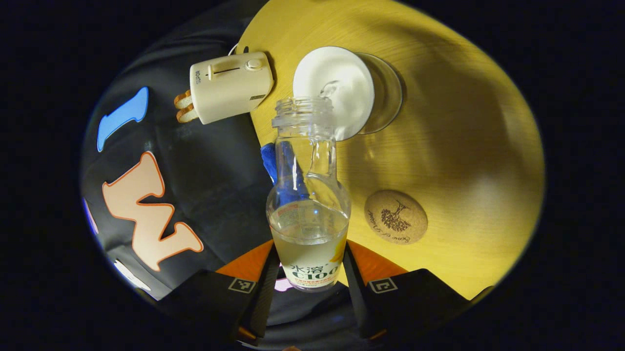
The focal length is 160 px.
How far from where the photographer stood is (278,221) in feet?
0.31

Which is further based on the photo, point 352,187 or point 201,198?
point 201,198

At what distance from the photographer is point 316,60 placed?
0.11 meters

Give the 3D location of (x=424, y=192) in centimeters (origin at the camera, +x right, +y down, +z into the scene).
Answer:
(11.6, 1.7, 13.3)

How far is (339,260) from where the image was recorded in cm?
11.1

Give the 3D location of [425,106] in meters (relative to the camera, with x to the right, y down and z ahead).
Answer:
(0.097, -0.070, 0.095)

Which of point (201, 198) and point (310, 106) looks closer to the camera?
point (310, 106)

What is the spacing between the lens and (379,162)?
166 mm

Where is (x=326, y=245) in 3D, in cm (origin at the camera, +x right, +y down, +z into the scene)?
(0.9, 5.1, 9.4)

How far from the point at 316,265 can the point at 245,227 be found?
42.2cm

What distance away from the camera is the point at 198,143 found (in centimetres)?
34.7

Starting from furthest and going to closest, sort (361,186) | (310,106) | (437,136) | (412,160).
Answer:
(361,186) → (412,160) → (437,136) → (310,106)

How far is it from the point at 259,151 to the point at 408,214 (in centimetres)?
45.3

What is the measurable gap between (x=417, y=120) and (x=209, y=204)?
49.7 cm

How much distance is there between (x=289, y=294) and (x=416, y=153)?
727mm

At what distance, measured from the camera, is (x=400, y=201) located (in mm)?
162

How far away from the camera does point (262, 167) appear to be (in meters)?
0.49

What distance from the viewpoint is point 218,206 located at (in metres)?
0.39

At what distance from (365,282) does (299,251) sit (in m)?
0.05

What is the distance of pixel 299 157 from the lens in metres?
0.09

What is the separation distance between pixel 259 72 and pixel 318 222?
0.959ft

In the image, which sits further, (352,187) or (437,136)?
(352,187)

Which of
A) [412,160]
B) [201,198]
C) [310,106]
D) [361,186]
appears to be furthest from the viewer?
[201,198]
